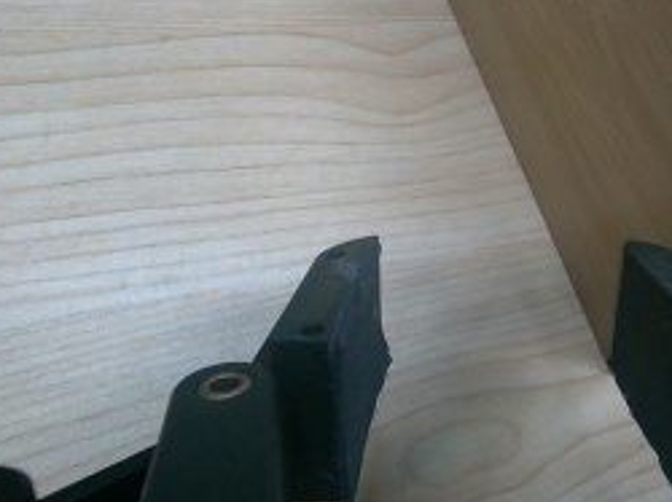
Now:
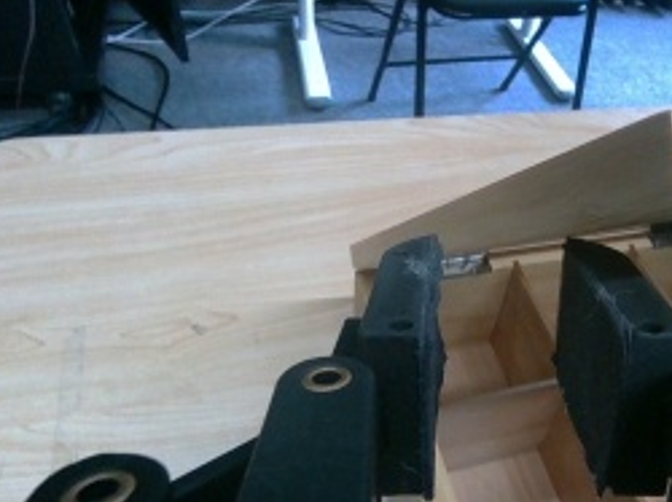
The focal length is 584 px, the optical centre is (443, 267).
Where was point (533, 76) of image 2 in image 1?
out of view
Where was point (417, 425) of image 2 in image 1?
on the gripper
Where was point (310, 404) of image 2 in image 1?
on the gripper
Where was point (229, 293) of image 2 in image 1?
out of view
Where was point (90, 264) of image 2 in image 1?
out of view
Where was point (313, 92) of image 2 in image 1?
out of view
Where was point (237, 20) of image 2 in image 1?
out of view
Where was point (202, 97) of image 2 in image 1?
out of view
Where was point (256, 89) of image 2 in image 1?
out of view
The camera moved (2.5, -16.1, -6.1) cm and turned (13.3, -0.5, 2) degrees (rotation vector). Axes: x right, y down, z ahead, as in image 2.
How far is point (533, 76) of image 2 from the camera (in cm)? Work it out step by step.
Same point in image 1: out of view, so can't triangulate
Depth ≈ 180.6 cm
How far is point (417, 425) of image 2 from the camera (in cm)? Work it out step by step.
Same point in image 1: it moves with the camera, so can't triangulate
Depth ≈ 7.8 cm
